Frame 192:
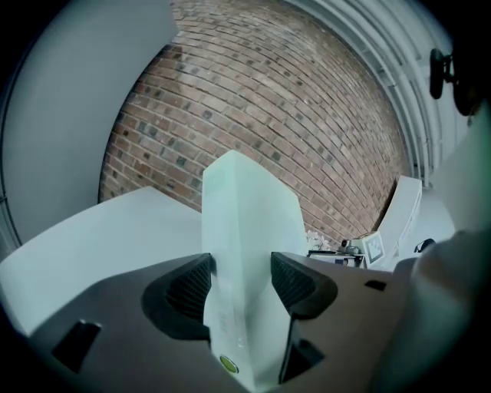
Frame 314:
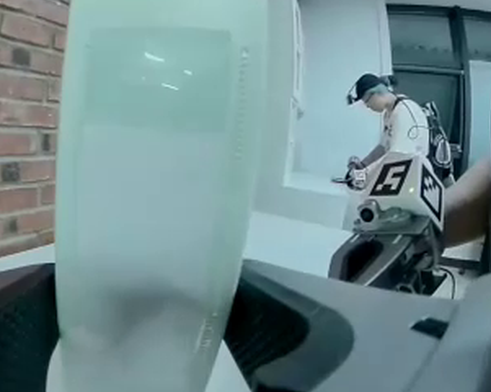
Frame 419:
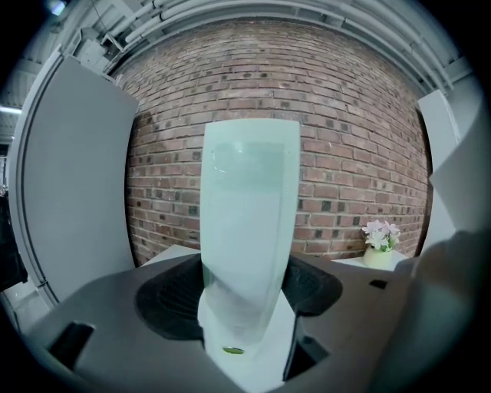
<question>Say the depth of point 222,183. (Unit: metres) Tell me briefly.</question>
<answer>Roughly 0.065 meters from the viewpoint.</answer>
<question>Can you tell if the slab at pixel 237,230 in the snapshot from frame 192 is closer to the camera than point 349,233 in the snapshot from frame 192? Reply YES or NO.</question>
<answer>YES</answer>
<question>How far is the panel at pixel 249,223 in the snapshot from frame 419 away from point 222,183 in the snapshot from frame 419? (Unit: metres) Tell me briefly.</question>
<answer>0.027 meters</answer>
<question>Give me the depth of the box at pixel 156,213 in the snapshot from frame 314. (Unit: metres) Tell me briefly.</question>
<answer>Maybe 0.063 meters.</answer>
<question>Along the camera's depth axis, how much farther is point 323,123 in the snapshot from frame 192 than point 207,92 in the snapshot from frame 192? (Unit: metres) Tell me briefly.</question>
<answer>0.087 meters behind.</answer>
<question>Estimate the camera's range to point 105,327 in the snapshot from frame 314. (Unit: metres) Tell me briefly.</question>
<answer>About 0.071 meters from the camera.</answer>
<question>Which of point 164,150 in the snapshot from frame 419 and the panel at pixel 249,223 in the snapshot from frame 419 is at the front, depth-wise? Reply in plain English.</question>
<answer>The panel at pixel 249,223 in the snapshot from frame 419, it seems.</answer>
